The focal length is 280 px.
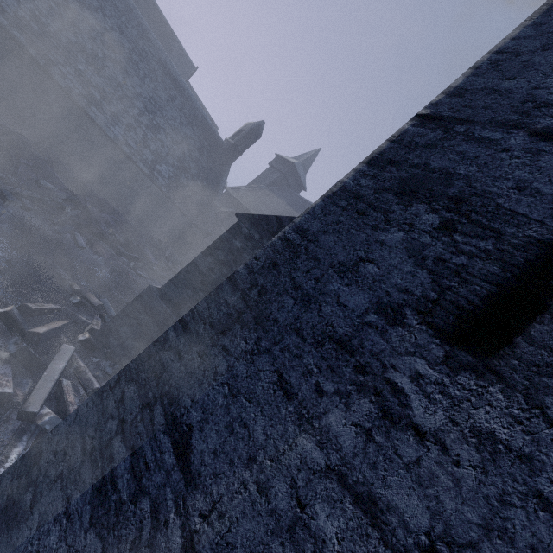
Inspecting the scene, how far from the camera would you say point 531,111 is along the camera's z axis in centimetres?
213

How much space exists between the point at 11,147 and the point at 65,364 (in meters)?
9.41

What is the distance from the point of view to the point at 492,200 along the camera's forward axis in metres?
1.88

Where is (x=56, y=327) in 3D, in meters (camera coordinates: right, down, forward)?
(-4.39, 1.01, 5.52)

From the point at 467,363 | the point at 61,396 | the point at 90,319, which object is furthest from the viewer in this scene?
the point at 90,319

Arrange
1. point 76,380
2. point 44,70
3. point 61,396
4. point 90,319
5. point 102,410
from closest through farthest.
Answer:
point 102,410 → point 61,396 → point 76,380 → point 90,319 → point 44,70

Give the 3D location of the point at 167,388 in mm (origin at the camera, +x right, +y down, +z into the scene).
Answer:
(-889, 910, 2248)

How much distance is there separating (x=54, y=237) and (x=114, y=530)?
9131 millimetres

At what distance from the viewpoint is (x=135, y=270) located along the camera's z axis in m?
12.1

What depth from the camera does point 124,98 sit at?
1595 cm

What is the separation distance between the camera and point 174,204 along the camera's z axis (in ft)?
60.3

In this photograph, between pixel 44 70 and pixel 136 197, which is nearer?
pixel 44 70

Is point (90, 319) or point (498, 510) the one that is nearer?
point (498, 510)

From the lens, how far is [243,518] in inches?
60.1

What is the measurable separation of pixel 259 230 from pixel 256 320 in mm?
4238

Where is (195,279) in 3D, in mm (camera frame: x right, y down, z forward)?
(-1804, 68, 6176)

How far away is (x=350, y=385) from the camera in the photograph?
1650mm

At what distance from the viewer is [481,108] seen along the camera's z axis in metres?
2.38

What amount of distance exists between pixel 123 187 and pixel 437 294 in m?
19.0

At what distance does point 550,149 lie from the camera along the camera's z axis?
1.90m

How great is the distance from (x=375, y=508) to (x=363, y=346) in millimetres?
793

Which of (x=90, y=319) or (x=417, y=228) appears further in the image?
(x=90, y=319)

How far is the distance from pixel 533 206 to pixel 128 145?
18.8 metres
